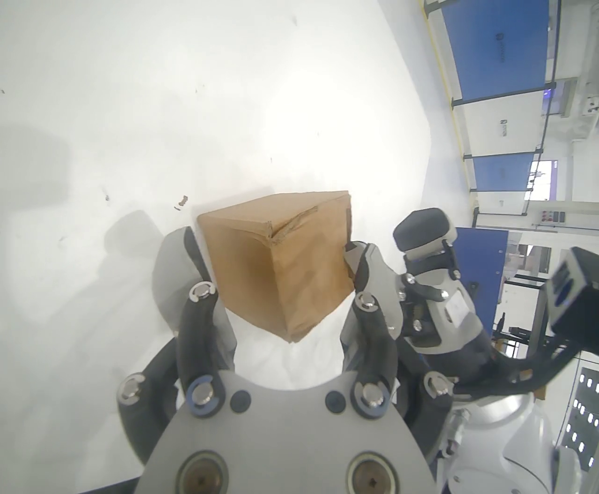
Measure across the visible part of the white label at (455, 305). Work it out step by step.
Real size ≈ 2.2 cm
Endpoints: (451, 296), (463, 320)
Size in the image = √((463 - 451)² + (320 - 296)²) = 27 px
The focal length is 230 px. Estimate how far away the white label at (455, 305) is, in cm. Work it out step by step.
Depth = focal length · real size / size in the image = 230 · 2.2 / 27 = 18.7 cm
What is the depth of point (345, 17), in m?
0.26
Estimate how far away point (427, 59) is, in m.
2.24
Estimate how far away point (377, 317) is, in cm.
8.6
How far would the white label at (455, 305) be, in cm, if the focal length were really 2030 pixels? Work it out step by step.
Depth = focal length · real size / size in the image = 2030 · 2.2 / 27 = 165.4 cm
